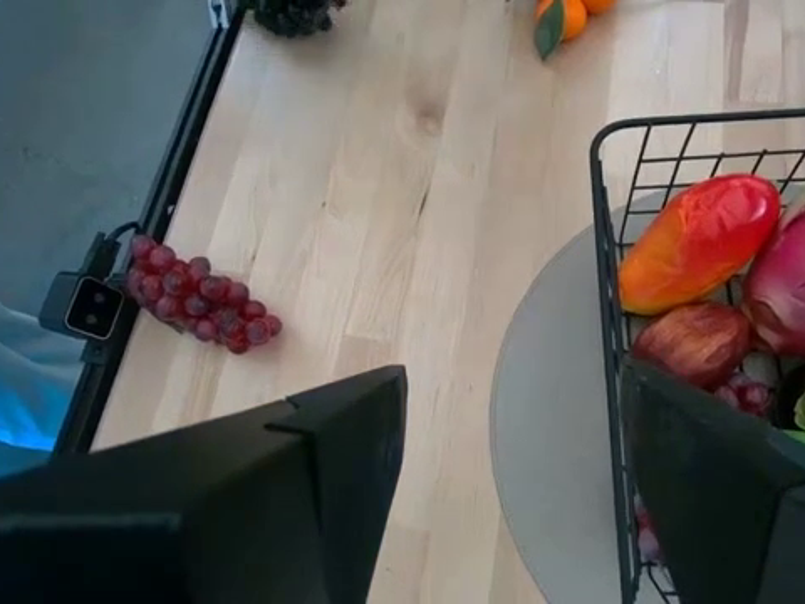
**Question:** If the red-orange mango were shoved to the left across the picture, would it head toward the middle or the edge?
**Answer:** the middle

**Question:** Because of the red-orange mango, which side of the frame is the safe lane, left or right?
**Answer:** left

